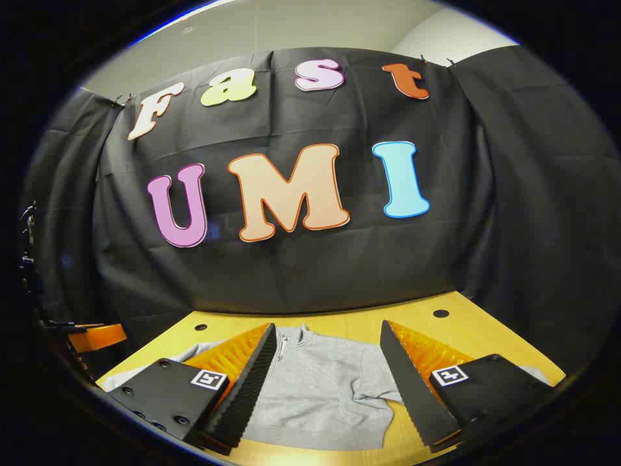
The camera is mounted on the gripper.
> Depth reading at the garment at (x=321, y=388)?
12.6 in
> The spot at pixel (x=198, y=106): less than 10 in from camera? Reply YES or NO.
NO
> Seen from the camera, which is farther off, the spot at pixel (x=284, y=364) or the spot at pixel (x=277, y=135)?
The spot at pixel (x=277, y=135)
